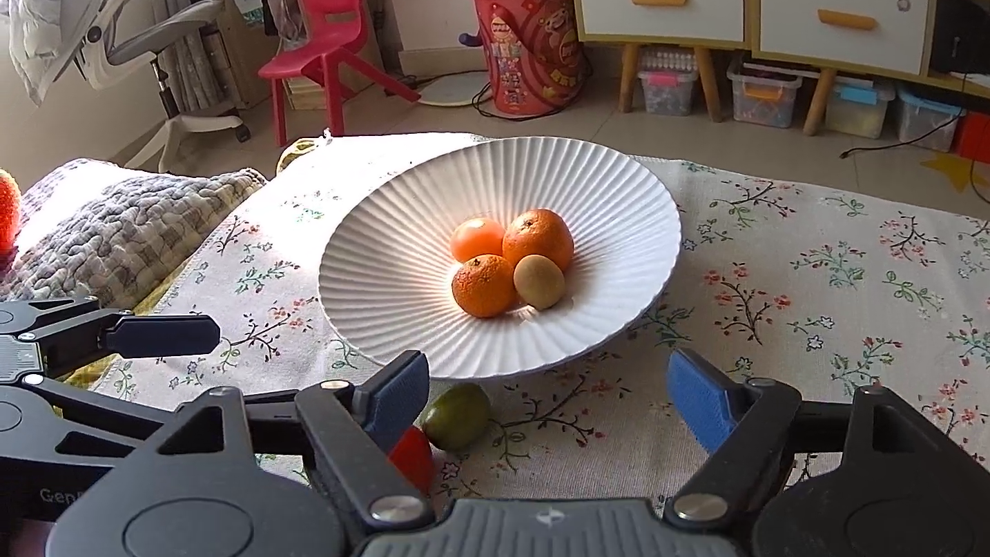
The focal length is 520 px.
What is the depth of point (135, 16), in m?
1.339
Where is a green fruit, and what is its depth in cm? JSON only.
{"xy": [458, 415], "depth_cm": 21.7}
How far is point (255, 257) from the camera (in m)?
0.360
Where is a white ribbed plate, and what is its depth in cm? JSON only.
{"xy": [385, 275], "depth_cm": 29.7}
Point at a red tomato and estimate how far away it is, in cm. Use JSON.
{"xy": [412, 456], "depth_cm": 20.0}
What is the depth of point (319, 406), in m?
0.080
